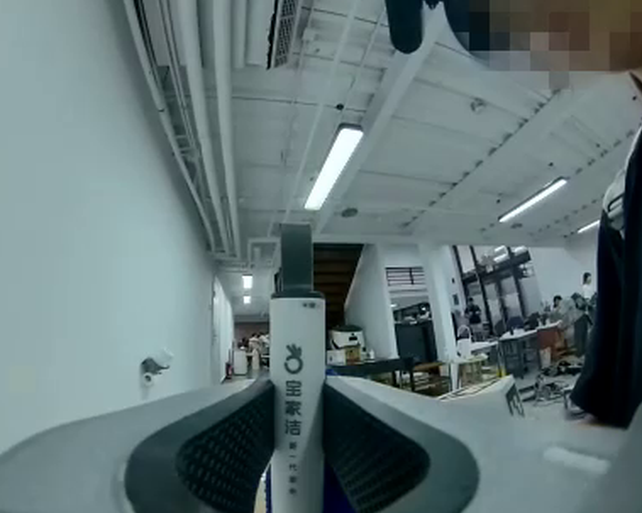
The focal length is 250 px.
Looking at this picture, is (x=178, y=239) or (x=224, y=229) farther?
(x=224, y=229)

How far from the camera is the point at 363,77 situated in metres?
1.697

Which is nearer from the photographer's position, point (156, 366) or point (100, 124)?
point (100, 124)

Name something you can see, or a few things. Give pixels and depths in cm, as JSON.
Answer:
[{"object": "white handle", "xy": [295, 452], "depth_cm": 9.7}]

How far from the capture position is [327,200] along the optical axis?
2989mm

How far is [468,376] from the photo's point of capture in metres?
2.894

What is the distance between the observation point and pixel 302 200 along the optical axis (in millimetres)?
3239

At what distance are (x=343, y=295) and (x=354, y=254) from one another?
0.784 m

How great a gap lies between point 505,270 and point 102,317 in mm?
6150

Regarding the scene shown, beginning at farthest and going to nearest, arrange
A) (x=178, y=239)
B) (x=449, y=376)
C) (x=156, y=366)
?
1. (x=449, y=376)
2. (x=178, y=239)
3. (x=156, y=366)

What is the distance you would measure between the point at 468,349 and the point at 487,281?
251.4cm

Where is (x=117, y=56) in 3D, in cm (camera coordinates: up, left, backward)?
(99.3, 97.5, -83.3)

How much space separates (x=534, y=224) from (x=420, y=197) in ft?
9.498

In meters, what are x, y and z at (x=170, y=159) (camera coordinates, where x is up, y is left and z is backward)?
(0.831, 1.275, -1.894)

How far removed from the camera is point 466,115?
2.091m

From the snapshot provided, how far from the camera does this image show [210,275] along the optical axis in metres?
3.852

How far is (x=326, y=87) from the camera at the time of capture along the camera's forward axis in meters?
1.619

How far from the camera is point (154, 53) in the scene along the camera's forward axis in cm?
102.7
